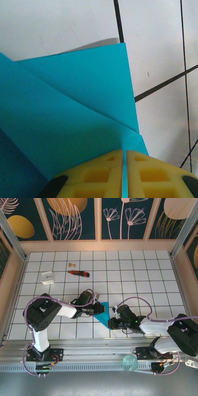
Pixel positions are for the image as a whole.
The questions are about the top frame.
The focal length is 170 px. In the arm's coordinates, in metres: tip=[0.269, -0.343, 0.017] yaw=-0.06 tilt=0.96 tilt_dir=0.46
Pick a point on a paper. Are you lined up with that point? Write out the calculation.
Paper: pixel (71, 113)
Where the gripper would land, going straight down: (112, 154)
Gap right in the picture ≈ -0.031 m
Gap up in the picture ≈ 0.028 m
Picture right, in the arm's axes = (cos(yaw), sin(yaw)) = (cos(-0.06), sin(-0.06)) = (0.998, -0.060)
Picture up, in the arm's axes = (-sin(yaw), cos(yaw)) = (0.060, 0.998)
Move = gap right × picture right + gap up × picture up = -0.031 × (0.998, -0.060) + 0.028 × (0.060, 0.998) = (-0.029, 0.030) m
New position = tip + move = (0.269, -0.343) + (-0.029, 0.030) = (0.240, -0.313) m
Distance to move = √((-0.029)² + 0.030²) = 0.042 m
Lined up (within 0.02 m)? 0.042 ≥ 0.02, so no
